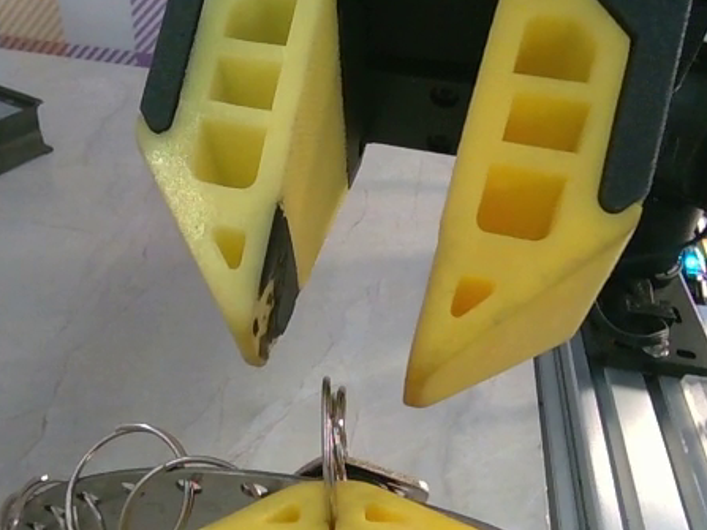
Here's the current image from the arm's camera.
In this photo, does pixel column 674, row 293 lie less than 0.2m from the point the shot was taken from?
No.
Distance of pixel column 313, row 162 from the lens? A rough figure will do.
11cm.
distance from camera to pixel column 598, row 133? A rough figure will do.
9cm.
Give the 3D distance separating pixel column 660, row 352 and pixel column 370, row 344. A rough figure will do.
16cm.
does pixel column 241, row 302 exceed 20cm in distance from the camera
No.
